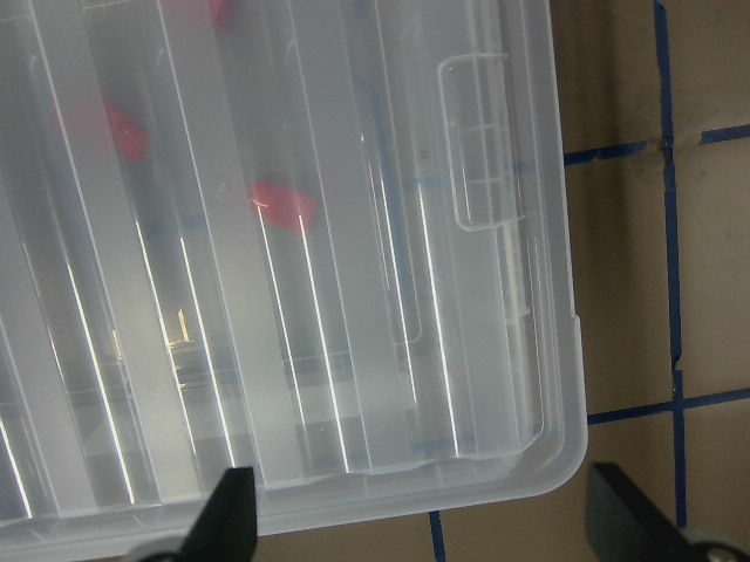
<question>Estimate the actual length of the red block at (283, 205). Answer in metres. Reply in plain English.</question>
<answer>Around 0.045 meters, longest side.</answer>
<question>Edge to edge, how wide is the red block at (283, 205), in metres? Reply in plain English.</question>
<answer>Looks like 0.027 meters.</answer>
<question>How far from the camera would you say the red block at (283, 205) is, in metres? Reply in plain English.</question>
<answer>Roughly 0.381 meters.</answer>
